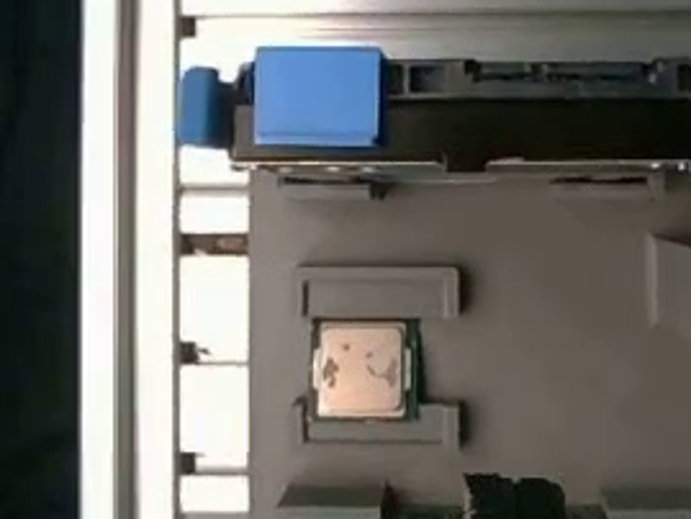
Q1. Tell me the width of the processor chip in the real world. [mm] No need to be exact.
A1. ~35 mm.

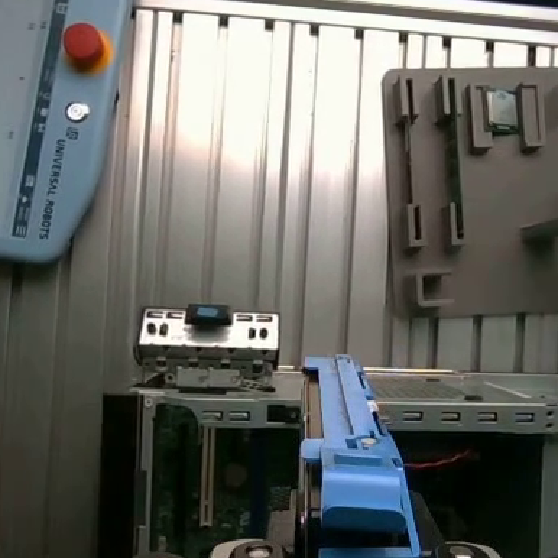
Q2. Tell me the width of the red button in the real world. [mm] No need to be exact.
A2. ~30 mm.

